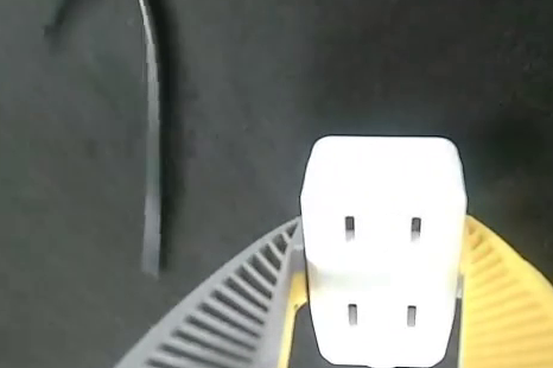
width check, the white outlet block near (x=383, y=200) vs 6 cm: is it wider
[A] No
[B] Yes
[A] No
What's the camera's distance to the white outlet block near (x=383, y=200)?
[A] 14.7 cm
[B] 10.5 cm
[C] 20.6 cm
[B] 10.5 cm
